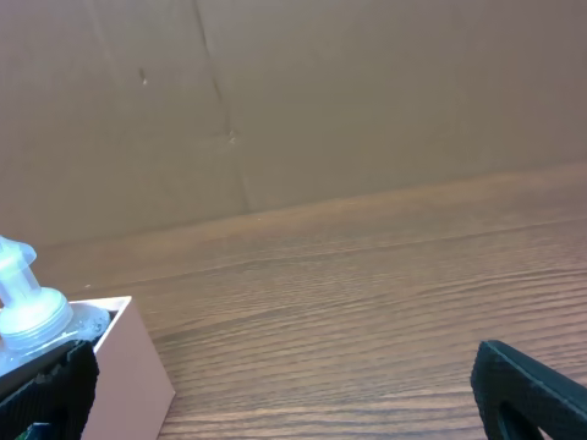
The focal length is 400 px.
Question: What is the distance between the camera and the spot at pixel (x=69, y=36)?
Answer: 52.7cm.

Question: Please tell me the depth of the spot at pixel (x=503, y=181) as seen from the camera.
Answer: 58.0cm.

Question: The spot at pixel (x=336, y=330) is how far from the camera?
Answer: 36.9cm.

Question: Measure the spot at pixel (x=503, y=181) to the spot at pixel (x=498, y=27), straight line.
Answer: 20.7cm.

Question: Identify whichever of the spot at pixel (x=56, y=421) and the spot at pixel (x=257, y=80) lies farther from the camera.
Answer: The spot at pixel (x=257, y=80).

